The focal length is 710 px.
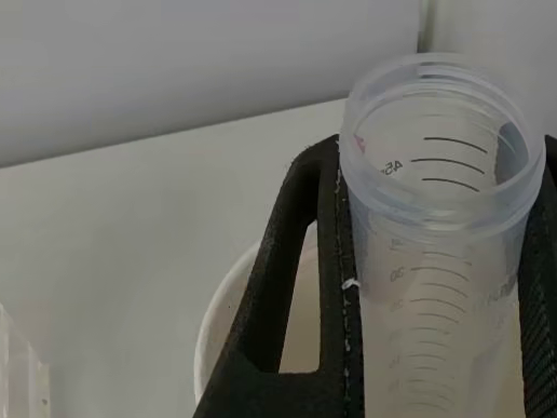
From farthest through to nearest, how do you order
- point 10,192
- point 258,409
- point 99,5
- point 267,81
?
1. point 267,81
2. point 10,192
3. point 99,5
4. point 258,409

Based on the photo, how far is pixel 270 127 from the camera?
0.32 metres

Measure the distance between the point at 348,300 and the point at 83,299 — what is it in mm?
190

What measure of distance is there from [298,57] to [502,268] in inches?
9.20

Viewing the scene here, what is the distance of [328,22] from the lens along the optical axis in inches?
12.40

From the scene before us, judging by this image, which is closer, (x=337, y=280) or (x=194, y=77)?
(x=337, y=280)

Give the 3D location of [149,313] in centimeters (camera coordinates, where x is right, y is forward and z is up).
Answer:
(-4.5, 26.1, -3.7)

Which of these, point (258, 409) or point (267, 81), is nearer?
point (258, 409)

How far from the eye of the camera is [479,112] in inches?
4.65

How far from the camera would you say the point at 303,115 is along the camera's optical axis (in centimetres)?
32.3

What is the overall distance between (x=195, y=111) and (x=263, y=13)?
5.9 centimetres

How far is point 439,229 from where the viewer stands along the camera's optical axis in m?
0.10

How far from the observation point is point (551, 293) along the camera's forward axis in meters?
0.09

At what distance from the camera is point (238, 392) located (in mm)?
82

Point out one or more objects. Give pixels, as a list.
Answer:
- empty clear graduated test tube [440, 243]

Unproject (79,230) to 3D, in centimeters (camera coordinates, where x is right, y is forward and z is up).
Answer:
(-7.6, 28.8, -0.8)

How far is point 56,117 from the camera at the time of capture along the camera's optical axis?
1.041ft

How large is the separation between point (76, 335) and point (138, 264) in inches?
1.35
